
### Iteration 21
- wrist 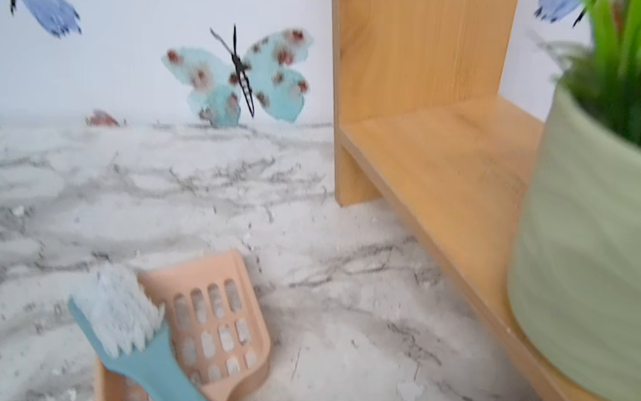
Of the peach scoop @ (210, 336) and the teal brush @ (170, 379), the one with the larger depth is the peach scoop.
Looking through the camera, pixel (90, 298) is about 25 cm away.
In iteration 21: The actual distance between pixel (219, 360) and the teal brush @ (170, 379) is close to 4 cm.

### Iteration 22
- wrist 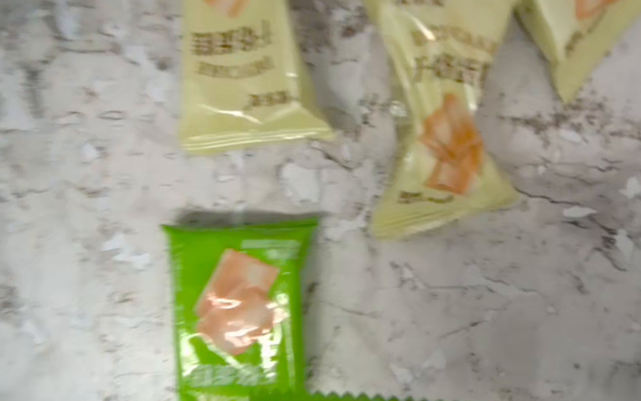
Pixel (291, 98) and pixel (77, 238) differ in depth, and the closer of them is pixel (291, 98).
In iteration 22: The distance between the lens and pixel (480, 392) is 15 cm.
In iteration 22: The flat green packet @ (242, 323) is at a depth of 15 cm.

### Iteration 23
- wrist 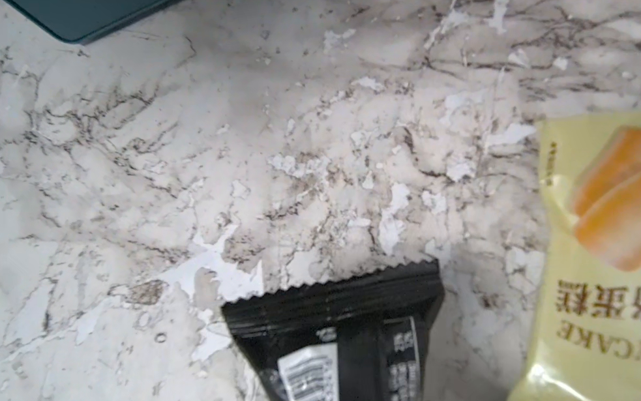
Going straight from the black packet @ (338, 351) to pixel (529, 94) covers 10 cm.
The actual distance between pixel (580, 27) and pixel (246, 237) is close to 13 cm.
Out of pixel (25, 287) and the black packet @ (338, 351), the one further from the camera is pixel (25, 287).

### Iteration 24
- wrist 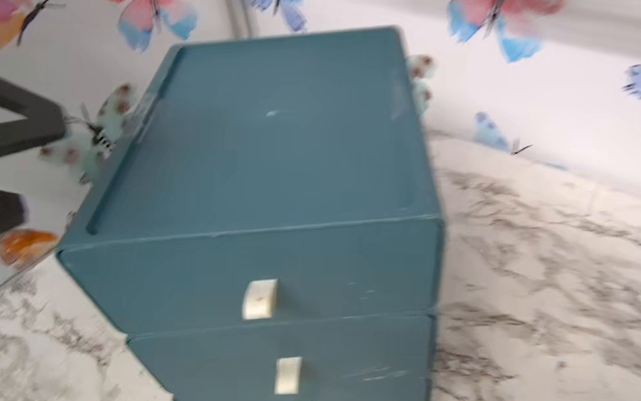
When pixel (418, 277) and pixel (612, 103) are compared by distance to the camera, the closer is pixel (418, 277).
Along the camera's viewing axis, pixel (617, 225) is 46 cm out.
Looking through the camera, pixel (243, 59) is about 34 cm away.
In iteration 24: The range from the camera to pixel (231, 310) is 24 cm.
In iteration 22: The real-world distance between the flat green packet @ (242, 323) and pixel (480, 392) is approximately 9 cm.
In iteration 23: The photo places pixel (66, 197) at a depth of 22 cm.
